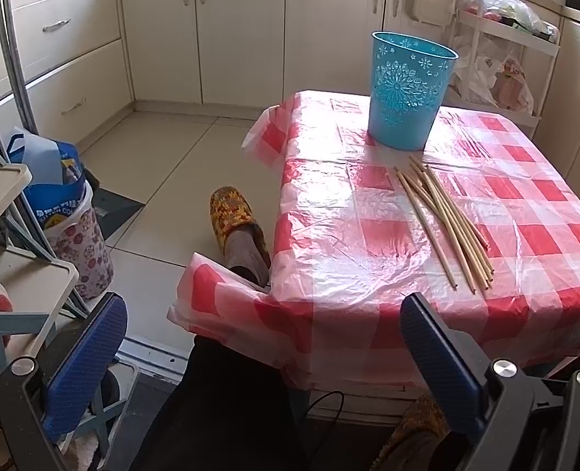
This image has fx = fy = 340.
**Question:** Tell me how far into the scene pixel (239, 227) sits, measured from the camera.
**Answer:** Roughly 0.841m from the viewpoint.

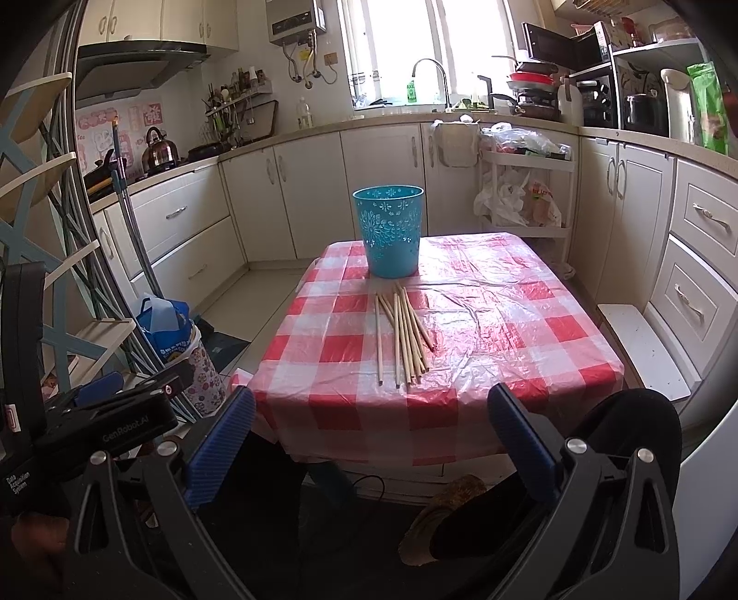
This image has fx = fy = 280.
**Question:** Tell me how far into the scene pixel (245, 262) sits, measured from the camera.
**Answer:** Roughly 1.695m from the viewpoint.

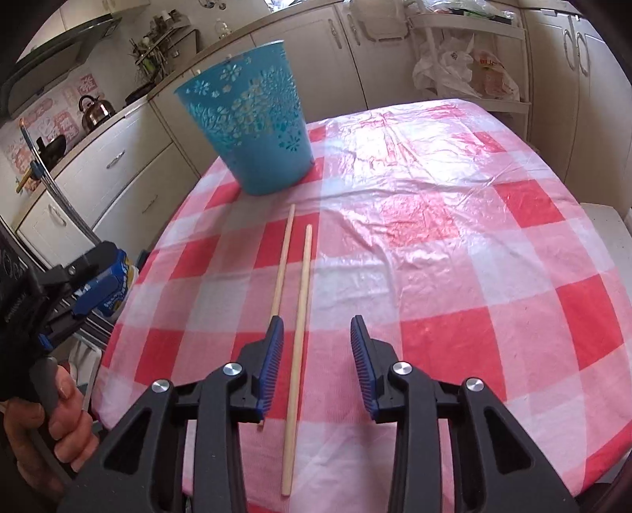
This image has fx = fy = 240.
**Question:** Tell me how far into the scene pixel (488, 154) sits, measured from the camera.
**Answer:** Roughly 0.196m from the viewpoint.

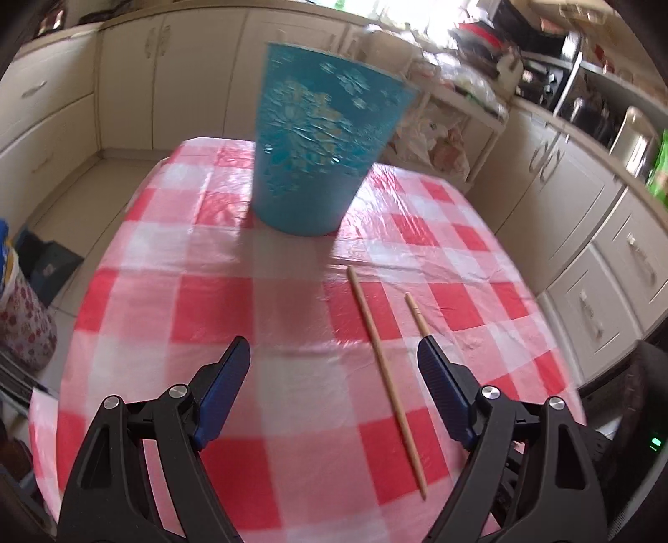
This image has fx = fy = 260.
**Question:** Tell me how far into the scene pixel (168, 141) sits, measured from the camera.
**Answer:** Roughly 0.912m from the viewpoint.

